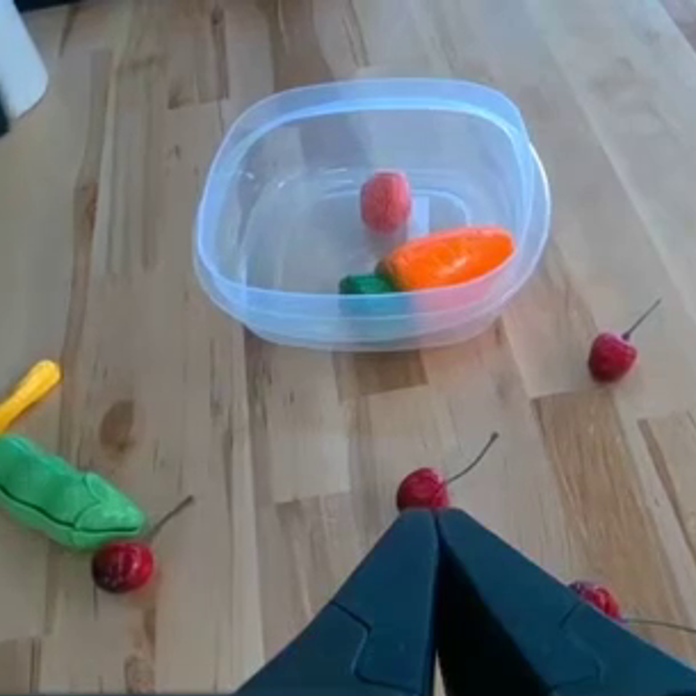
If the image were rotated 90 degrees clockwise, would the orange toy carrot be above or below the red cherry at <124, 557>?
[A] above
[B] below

B

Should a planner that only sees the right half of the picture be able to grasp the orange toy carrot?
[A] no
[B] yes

B

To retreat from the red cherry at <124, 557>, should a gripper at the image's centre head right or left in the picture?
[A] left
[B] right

B

